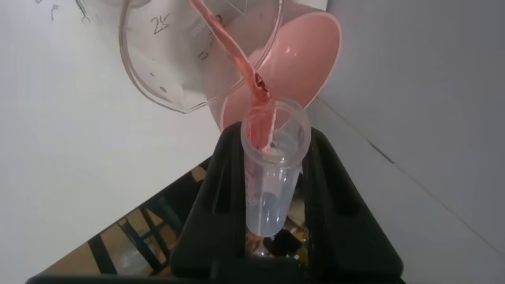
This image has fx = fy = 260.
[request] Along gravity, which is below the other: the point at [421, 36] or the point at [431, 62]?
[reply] point at [421, 36]
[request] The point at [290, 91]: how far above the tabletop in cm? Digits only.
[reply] 5.1
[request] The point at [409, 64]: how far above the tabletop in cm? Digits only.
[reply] 12.4
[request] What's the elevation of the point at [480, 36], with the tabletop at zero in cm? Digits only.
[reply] 16.0
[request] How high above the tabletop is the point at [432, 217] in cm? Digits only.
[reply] 28.0
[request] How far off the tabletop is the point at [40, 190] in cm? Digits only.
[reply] 0.0
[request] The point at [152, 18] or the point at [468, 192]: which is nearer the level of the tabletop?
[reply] point at [152, 18]
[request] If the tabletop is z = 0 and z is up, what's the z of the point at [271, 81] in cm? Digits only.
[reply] 2.6
